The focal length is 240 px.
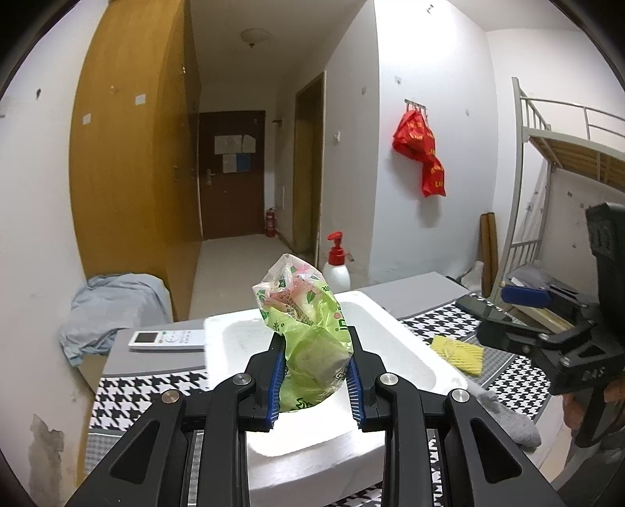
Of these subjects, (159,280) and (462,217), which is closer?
(159,280)

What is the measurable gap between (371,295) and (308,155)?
2.43 m

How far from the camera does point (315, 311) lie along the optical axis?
0.11 meters

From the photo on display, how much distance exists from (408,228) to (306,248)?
1638 millimetres

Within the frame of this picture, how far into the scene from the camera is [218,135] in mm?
3009

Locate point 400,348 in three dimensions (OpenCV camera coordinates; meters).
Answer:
(0.076, 0.068, 0.197)

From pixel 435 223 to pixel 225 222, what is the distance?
10.048 feet

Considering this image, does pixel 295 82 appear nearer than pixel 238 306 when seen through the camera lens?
No

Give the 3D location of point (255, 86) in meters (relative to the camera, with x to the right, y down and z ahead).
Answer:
(-0.920, -2.895, 2.863)

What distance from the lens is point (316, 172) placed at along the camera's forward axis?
224.9 centimetres

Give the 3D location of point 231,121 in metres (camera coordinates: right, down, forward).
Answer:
(-1.260, -2.292, 2.996)

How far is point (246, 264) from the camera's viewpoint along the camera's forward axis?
274.1 cm

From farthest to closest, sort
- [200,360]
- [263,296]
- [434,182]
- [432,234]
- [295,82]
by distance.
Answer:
[295,82], [432,234], [434,182], [200,360], [263,296]

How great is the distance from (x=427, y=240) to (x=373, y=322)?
5.581ft

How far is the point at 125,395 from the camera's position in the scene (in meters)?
0.26

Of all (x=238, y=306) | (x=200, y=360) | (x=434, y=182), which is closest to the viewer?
(x=200, y=360)

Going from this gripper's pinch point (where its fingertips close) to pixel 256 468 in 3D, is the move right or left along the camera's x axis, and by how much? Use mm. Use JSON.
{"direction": "left", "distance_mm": 31}

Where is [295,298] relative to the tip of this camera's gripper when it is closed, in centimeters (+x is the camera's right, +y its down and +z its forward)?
(-0.9, -2.2, -1.5)

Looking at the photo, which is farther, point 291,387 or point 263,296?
point 263,296

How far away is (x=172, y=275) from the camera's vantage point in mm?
1348

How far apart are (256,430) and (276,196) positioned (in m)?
3.75

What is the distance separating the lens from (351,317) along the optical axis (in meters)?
0.26

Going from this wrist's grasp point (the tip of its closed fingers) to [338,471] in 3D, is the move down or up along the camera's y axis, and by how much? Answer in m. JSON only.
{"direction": "down", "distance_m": 0.079}

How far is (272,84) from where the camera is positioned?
2938mm

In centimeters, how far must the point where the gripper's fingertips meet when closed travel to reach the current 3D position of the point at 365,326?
12.5

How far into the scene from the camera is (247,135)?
3180 millimetres

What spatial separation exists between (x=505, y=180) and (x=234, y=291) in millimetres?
2928
